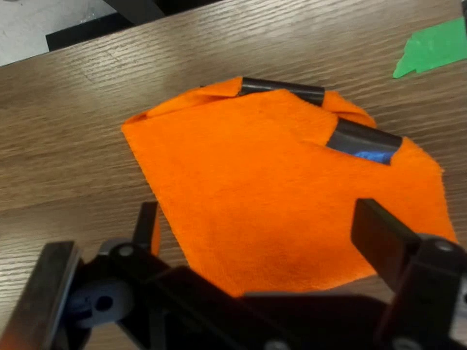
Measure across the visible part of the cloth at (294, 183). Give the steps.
Actual size ≈ 13.7 cm
Edges: (258, 93), (336, 285)
Apparent size = √((336 − 258)² + (285 − 93)²) = 207 px
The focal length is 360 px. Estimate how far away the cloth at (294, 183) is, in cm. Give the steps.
Distance from the camera = focal length × actual size ÷ apparent size = 360 × 13.7 ÷ 207 = 23.8 cm
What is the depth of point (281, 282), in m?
0.245
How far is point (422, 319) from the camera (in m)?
0.078
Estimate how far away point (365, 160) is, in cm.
22.3
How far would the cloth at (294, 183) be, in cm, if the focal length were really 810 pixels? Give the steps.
Distance from the camera = focal length × actual size ÷ apparent size = 810 × 13.7 ÷ 207 = 53.6 cm
